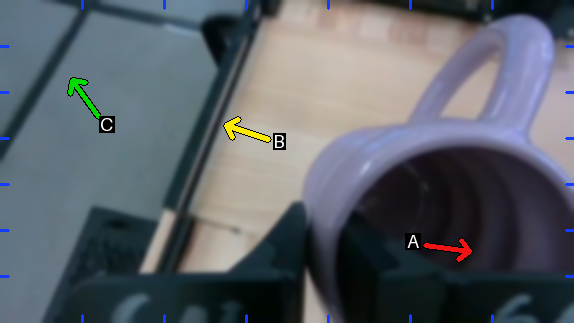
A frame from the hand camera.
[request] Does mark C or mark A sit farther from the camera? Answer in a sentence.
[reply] In this photo, of mark C and mark A, the more distant one is mark C.
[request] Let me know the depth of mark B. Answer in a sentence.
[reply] Mark B appears at a camera distance of 24 cm.
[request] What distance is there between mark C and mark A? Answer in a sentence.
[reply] Between mark C and mark A, the distance is 181 cm.
